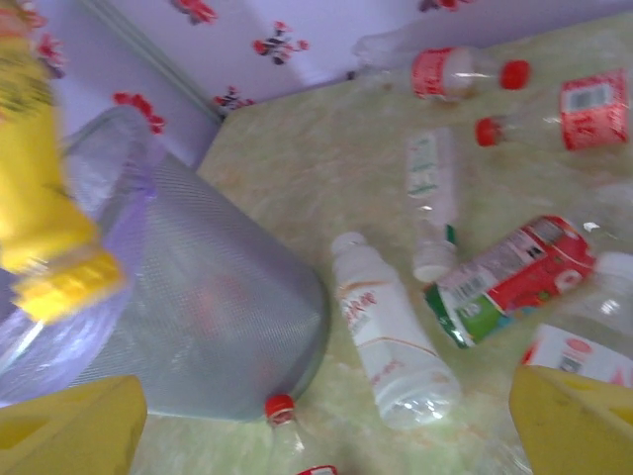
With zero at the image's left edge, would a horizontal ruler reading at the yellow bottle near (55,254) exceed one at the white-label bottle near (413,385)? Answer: No.
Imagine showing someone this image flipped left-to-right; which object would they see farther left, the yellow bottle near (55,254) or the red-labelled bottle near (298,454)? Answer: The red-labelled bottle.
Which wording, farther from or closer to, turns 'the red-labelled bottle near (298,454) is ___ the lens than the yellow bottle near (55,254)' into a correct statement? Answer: Farther from.
